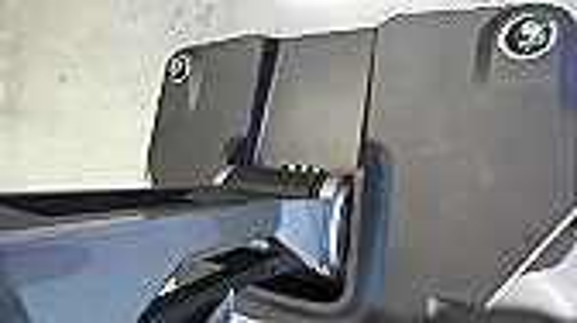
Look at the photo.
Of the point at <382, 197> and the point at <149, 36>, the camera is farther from the point at <149, 36>.
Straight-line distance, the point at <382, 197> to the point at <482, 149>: 5 inches.
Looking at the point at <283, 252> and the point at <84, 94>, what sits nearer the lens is the point at <283, 252>.
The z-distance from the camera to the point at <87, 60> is 45 inches.
